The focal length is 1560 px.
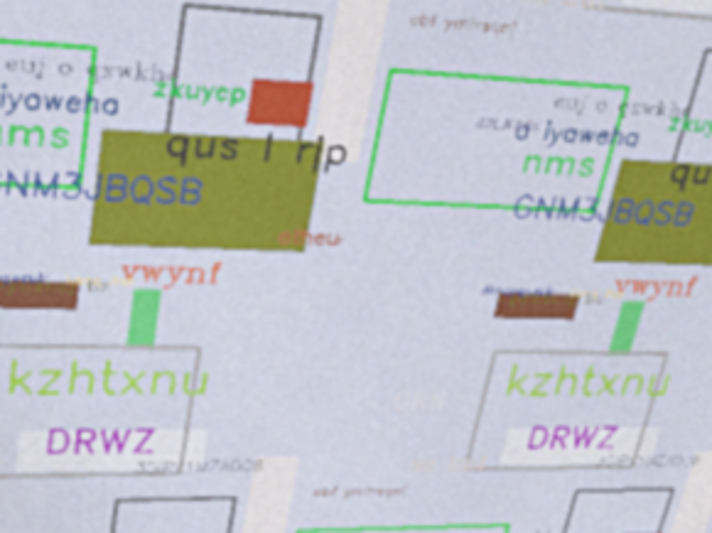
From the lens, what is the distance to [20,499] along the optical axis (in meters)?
0.245

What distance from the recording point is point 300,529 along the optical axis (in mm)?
264

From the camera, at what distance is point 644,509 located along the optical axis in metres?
0.285

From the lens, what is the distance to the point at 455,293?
9.87 inches

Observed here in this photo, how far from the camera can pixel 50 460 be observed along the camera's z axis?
0.797 feet
